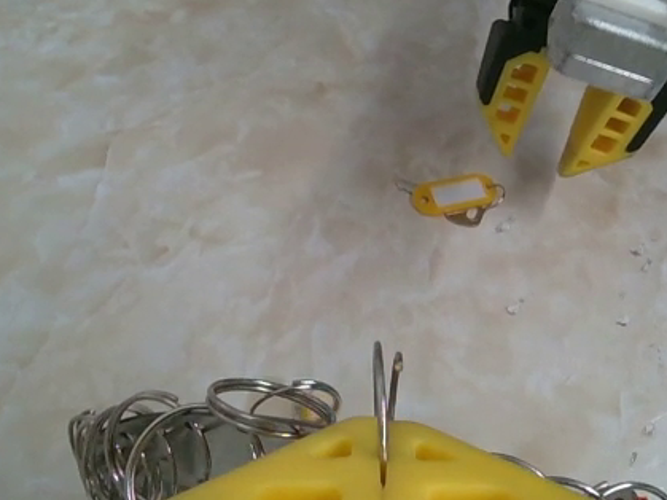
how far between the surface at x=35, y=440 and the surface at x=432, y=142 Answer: Approximately 25.7 centimetres.
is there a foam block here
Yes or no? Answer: No.
